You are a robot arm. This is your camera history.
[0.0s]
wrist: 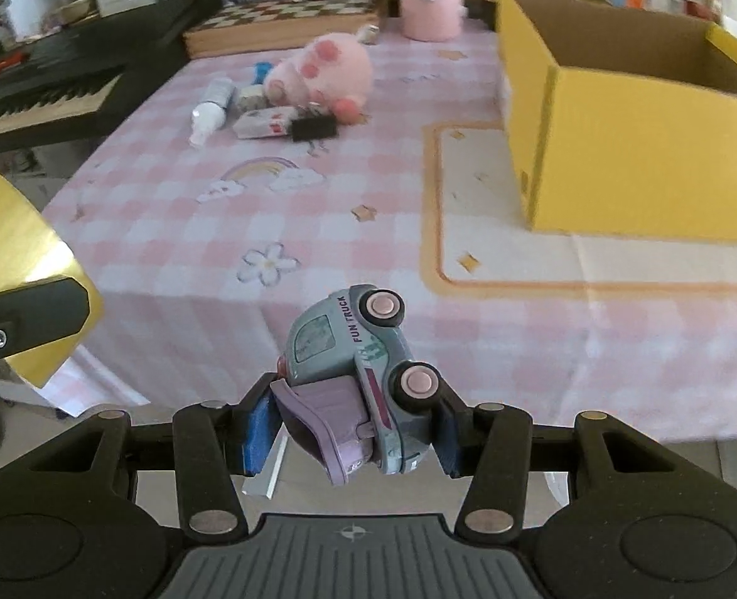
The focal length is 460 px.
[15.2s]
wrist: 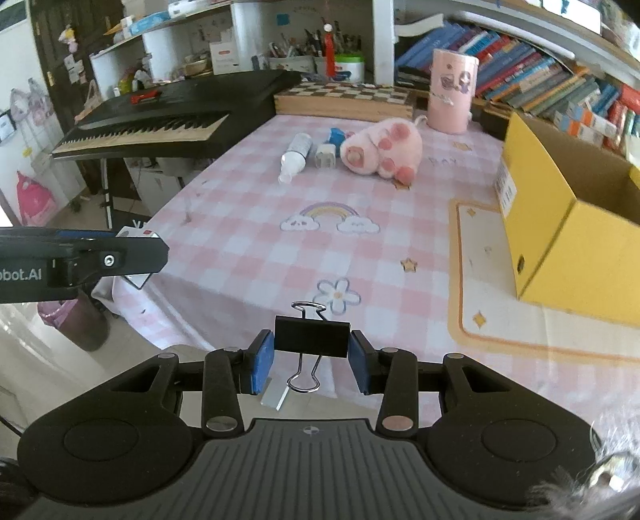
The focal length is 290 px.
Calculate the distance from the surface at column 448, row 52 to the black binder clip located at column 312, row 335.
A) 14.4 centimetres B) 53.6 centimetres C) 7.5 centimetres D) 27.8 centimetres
B)
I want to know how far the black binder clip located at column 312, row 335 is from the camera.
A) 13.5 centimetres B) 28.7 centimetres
A)
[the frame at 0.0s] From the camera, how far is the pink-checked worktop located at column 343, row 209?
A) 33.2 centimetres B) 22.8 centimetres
A)
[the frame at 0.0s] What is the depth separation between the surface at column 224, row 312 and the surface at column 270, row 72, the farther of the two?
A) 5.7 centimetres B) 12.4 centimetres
B)
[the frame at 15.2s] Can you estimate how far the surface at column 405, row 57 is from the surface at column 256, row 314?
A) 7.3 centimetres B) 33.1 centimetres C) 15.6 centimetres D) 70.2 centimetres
D)
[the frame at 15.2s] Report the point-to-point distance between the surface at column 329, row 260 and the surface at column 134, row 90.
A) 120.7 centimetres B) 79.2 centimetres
A)
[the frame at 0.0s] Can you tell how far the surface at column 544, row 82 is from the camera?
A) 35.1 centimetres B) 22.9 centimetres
B)
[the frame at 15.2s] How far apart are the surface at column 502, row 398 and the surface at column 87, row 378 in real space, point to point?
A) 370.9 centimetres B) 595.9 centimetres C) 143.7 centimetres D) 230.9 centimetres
C)
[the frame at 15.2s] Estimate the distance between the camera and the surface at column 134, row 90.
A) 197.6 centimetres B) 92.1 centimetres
B)
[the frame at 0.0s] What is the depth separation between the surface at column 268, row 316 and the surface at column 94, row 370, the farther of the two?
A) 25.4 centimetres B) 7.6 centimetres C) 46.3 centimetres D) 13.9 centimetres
D)
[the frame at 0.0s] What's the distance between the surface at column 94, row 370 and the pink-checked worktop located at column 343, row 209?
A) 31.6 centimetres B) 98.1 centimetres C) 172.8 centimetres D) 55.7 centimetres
A)
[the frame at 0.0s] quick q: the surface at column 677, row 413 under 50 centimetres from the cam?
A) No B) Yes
B)
